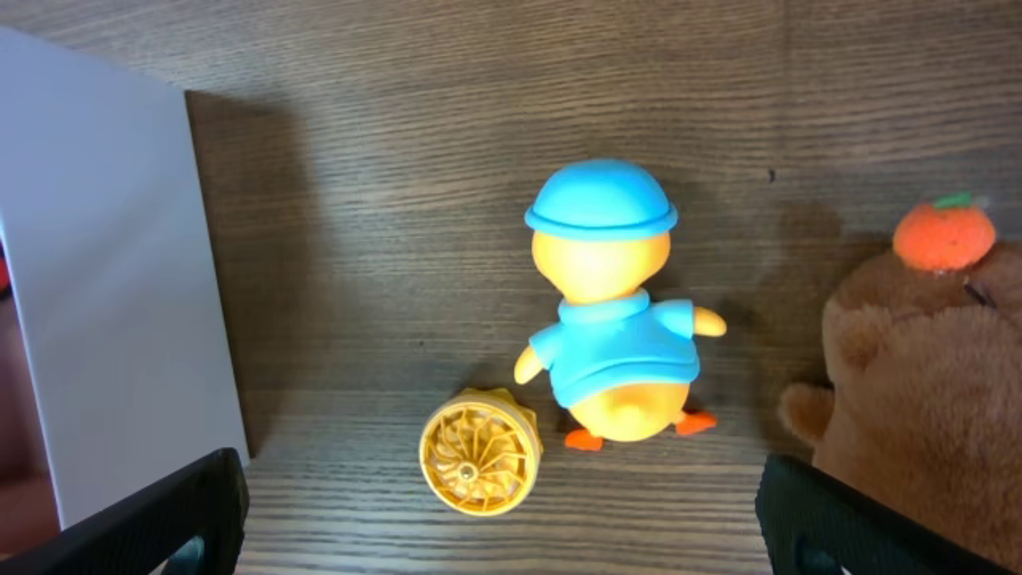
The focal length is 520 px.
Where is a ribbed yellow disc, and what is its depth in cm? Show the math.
Position in the image: (476, 456)
Edge pixels: (419, 452), (542, 452)
Span in pixels = 542 - 419 = 123 px
Actual span ≈ 5.1 cm
Depth = focal length × actual span / span in pixels = 520 × 5.1 / 123 = 21.6 cm
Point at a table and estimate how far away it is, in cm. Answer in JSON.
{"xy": [400, 160], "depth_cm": 23.3}
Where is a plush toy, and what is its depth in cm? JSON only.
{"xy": [936, 384], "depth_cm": 14.1}
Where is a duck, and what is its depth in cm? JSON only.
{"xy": [615, 304], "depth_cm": 18.5}
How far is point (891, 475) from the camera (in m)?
0.151
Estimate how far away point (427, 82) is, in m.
0.227
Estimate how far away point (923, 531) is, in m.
0.066
